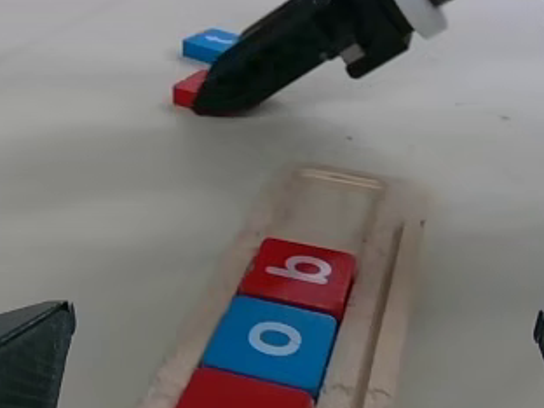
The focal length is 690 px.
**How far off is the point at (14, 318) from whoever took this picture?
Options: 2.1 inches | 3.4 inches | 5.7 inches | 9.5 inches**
3.4 inches

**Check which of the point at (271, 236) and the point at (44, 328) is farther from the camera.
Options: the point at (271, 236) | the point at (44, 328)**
the point at (271, 236)

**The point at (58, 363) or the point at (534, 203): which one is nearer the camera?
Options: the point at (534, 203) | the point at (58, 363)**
the point at (58, 363)

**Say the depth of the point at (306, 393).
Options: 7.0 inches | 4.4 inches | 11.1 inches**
7.0 inches

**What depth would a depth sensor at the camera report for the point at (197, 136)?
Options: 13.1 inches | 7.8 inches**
13.1 inches

